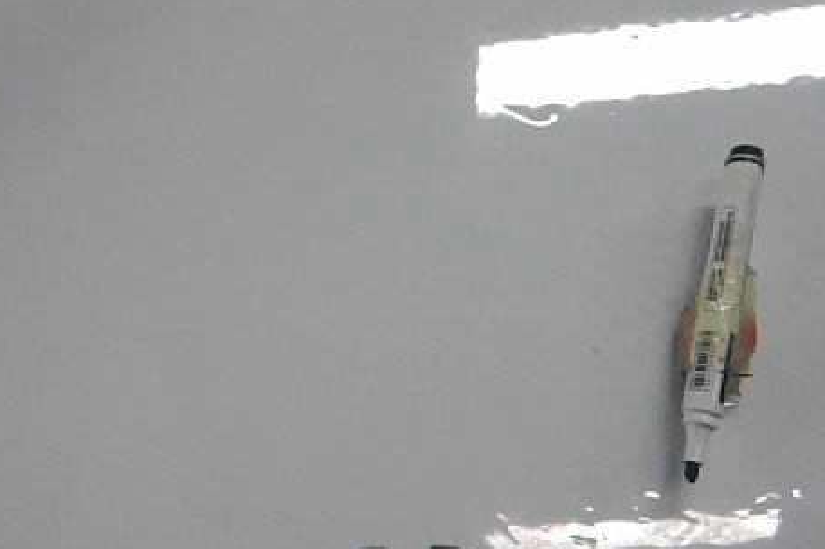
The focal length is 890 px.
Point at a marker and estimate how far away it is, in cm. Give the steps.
Pixel: (717, 332)
Endpoints: (714, 428), (726, 158)
Apparent size = √((726 − 714)² + (428 − 158)²) = 270 px
Actual size ≈ 11.0 cm
Distance = focal length × actual size ÷ apparent size = 890 × 11.0 ÷ 270 = 36.3 cm
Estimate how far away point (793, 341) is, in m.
0.358
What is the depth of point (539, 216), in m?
0.377
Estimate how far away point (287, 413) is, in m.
0.355
